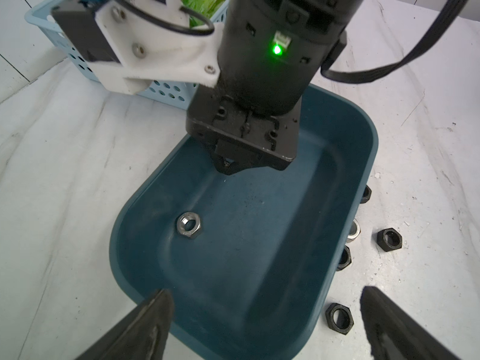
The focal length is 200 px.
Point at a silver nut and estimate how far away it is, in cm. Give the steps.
Pixel: (189, 216)
Endpoints: (177, 219), (201, 229)
Size in pixels = sqrt((201 - 177)^2 + (229 - 219)^2) = 26 px
Physical size: about 2.6 cm
Distance from the camera = focal length * physical size / size in pixels = 200 * 2.6 / 26 = 20.0 cm
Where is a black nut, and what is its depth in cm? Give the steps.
Pixel: (389, 239)
Endpoints: (376, 242), (401, 236)
Size in pixels = sqrt((401 - 376)^2 + (242 - 236)^2) = 26 px
Physical size: about 2.6 cm
Distance from the camera = focal length * physical size / size in pixels = 200 * 2.6 / 26 = 20.0 cm
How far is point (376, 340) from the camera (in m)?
0.081
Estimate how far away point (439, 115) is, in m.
0.302
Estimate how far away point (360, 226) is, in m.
0.224
